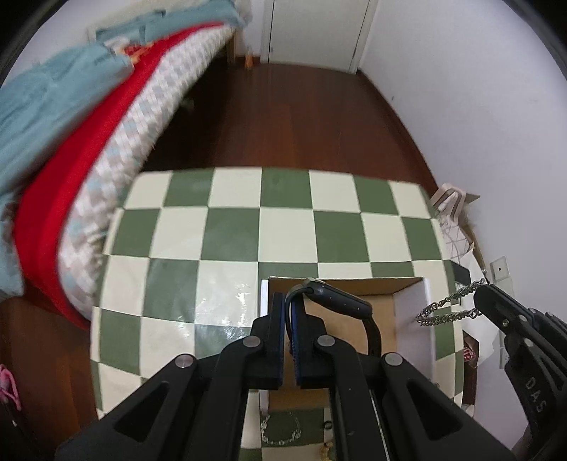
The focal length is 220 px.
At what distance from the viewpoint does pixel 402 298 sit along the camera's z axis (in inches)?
9.65

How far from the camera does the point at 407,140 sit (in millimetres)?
1124

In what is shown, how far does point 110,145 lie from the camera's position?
32.0cm

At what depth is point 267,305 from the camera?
7.37 inches

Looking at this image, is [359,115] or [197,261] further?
[359,115]

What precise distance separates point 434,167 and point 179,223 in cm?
122.1

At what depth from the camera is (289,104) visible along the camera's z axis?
1205mm

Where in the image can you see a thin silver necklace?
[280, 431]

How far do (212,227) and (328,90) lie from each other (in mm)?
1634

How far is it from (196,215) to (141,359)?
0.702 feet

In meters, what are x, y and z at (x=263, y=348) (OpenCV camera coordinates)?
(-0.008, 0.039, 0.071)

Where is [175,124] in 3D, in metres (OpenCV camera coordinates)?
(-0.652, -0.686, 1.033)

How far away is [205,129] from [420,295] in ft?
3.988

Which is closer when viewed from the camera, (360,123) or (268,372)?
(268,372)

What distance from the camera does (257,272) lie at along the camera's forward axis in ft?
0.877

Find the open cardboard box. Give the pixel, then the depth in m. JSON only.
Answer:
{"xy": [408, 294], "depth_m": 0.235}

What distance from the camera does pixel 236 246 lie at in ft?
0.914

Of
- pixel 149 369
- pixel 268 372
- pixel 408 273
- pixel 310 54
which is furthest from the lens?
pixel 310 54

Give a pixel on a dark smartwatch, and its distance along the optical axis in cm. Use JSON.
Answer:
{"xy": [337, 303], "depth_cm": 9.9}

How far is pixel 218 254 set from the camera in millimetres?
272
